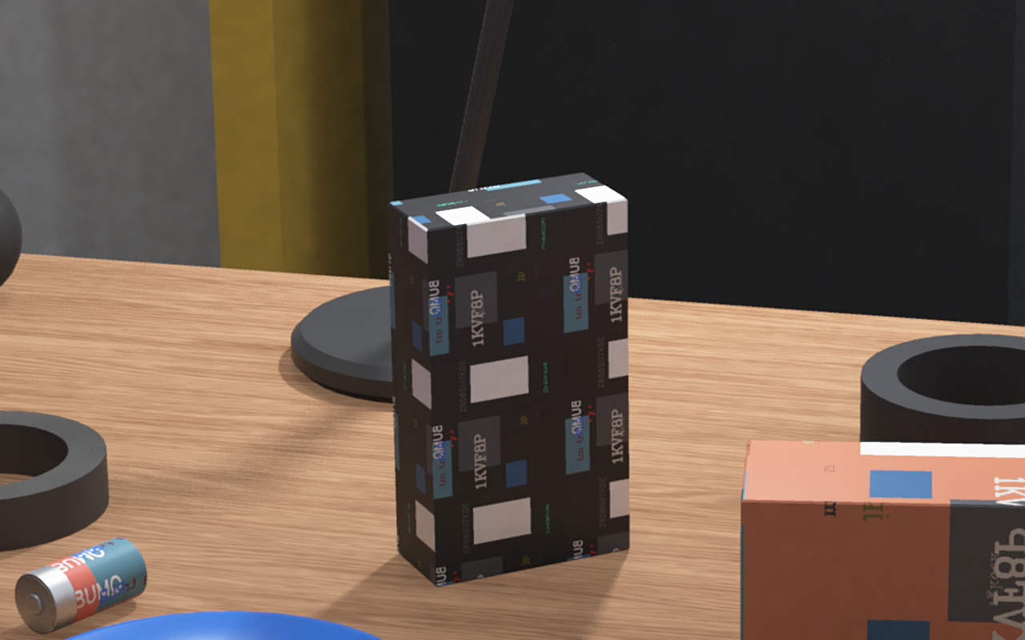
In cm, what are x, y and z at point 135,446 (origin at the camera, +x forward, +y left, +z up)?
(177.9, 17.2, -5.7)

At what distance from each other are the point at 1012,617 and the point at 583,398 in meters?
0.215

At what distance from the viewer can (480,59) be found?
182.4cm

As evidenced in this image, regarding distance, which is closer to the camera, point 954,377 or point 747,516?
point 747,516

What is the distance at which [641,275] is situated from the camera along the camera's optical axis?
3356 mm

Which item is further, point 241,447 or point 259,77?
point 259,77

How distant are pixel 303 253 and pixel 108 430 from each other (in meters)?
1.620

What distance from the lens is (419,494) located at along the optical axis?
162.0cm

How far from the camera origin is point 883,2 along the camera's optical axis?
3218mm

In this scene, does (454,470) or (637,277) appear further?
(637,277)

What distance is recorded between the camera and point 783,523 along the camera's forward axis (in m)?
1.506

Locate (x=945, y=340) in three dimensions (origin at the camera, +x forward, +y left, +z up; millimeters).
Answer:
(1753, -194, -9)

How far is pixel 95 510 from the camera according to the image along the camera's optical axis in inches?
66.68

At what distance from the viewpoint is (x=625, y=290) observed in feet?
5.297

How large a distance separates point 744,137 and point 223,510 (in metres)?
1.635

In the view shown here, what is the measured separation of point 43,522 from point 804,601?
13.76 inches

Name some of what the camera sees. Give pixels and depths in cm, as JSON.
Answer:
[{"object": "box", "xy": [510, 377], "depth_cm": 160.4}]

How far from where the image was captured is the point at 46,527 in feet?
5.479
